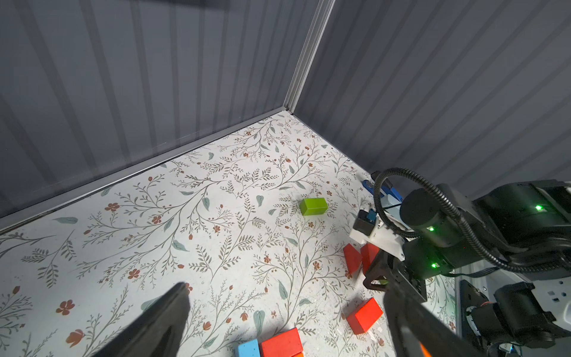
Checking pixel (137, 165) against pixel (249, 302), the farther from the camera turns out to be pixel (137, 165).
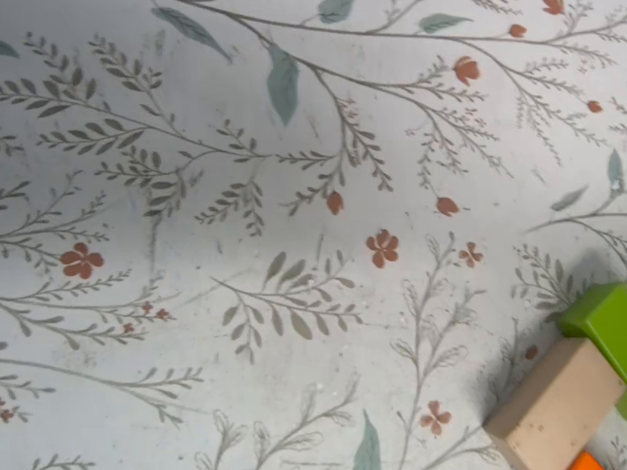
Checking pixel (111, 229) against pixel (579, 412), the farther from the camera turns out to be pixel (111, 229).
